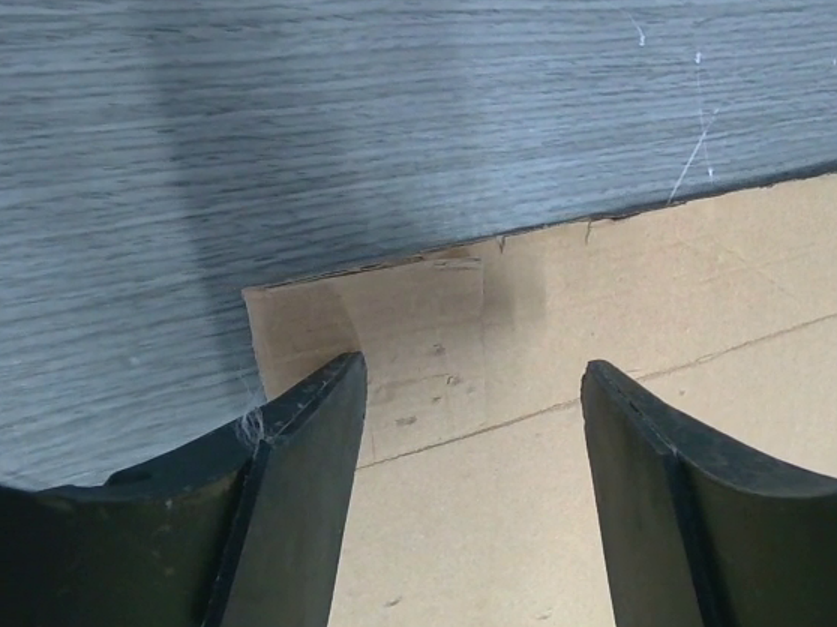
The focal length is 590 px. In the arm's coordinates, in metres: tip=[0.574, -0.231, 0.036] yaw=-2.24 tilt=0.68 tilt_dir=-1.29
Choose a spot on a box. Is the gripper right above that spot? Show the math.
Box: pixel (783, 311)
Spot straight below the gripper: (447, 338)
Error right in the image ≈ 0.134 m
Error up in the image ≈ -0.011 m, ignoring height (the point only appears above the landing spot because of the viewpoint)
Image right, in the arm's axes = (cos(yaw), sin(yaw)) = (cos(-2.24), sin(-2.24)) = (-0.620, -0.784)
Image up, in the arm's axes = (-sin(yaw), cos(yaw)) = (0.784, -0.620)
Move = error right × image right + error up × image up = 0.134 × (-0.620, -0.784) + (-0.011) × (0.784, -0.620) = (-0.092, -0.098) m
Goal = tip + move = (0.574, -0.231) + (-0.092, -0.098) = (0.482, -0.329) m
Distance to move = √((-0.092)² + (-0.098)²) = 0.134 m
Lined up (within 0.02 m)? 0.134 ≥ 0.02, so no
